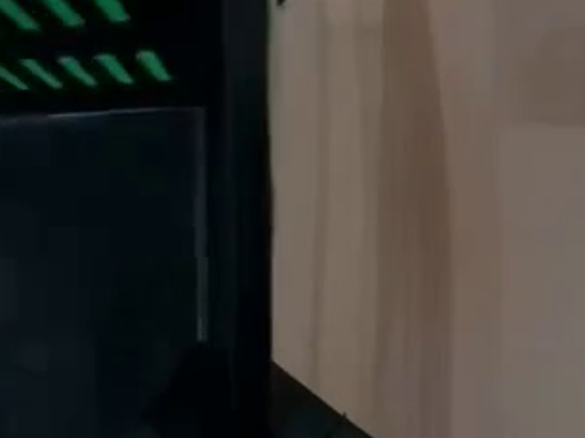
Range to the surface at [168, 332]?
A: 19.7 cm
B: 30.4 cm
A
How far back from the lens is the surface at [92, 366]?
A: 19.5 cm
B: 36.6 cm
C: 68.6 cm
A
So how far is the surface at [454, 427] from the surface at [168, 332]?
A: 5.6 cm
B: 20.5 cm
C: 10.7 cm
C
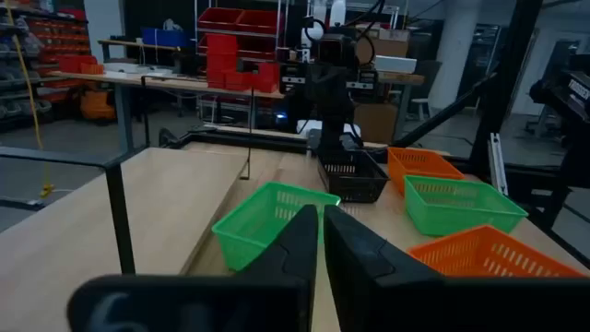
Range to the surface at [270, 150]?
A: 49.0 cm
B: 187.7 cm
C: 76.7 cm
D: 120.0 cm
C
How far back from the lens is the surface at [72, 95]?
A: 656.4 cm
B: 1053.4 cm
C: 409.0 cm
C
So how far is the surface at [452, 25] from the surface at [72, 95]?
A: 162.4 cm
B: 89.3 cm
C: 537.2 cm
D: 295.4 cm
C
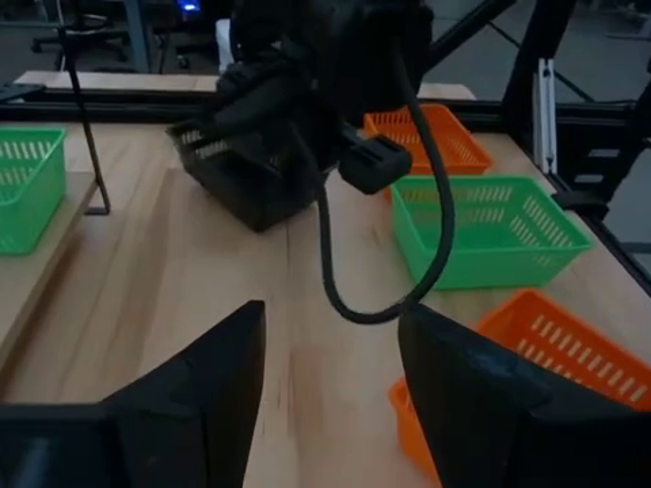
Range to the surface at [33, 267]?
A: 13.9 cm
B: 9.2 cm
C: 31.8 cm
D: 21.0 cm
C
How far back from the lens is the surface at [41, 354]?
A: 31.2 cm
B: 22.2 cm
C: 15.8 cm
A
So how far is the surface at [247, 334] from the surface at [262, 244]?
A: 35.3 cm
B: 61.7 cm
C: 20.1 cm
A
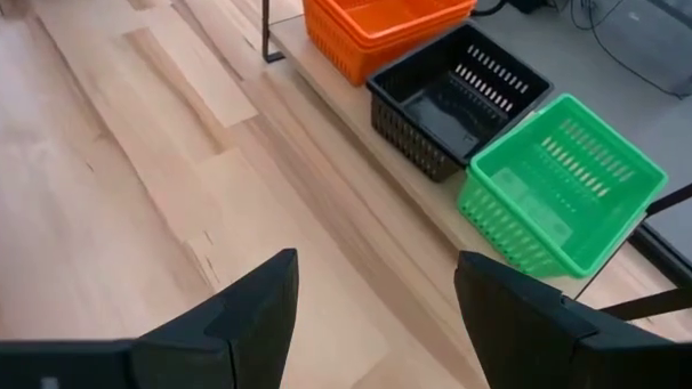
Range to the surface at [255, 95]?
A: 70.0 cm
B: 41.9 cm
C: 117.0 cm
B
How far back from the lens is the surface at [283, 284]?
A: 2.4 cm
B: 8.5 cm
C: 4.5 cm
B
So how far is the surface at [283, 284] from the surface at [281, 339]?
A: 5.5 cm
B: 1.3 cm
C: 2.7 cm
B
